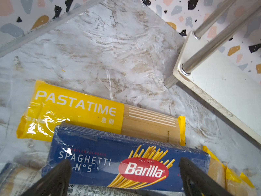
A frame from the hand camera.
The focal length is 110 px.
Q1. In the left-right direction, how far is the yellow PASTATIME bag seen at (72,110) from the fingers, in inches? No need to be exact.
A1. left by 3 in

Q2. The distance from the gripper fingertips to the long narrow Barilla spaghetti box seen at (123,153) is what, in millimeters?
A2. 75 mm

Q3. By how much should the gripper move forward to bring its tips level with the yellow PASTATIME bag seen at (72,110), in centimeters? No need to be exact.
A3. 10 cm

